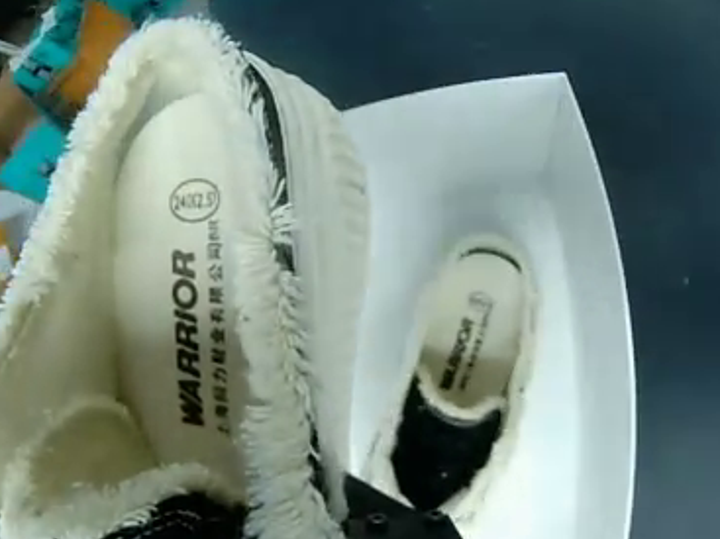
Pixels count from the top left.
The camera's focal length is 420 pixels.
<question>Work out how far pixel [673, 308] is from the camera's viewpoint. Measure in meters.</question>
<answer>0.245 meters</answer>
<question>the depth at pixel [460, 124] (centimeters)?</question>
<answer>21.8 centimeters</answer>
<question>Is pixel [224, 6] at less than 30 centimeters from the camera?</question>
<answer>nope</answer>
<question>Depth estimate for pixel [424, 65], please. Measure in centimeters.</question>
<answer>33.6 centimeters</answer>
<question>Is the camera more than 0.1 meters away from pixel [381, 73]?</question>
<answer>yep</answer>
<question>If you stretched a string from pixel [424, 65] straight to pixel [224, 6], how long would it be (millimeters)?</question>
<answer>289 millimeters</answer>
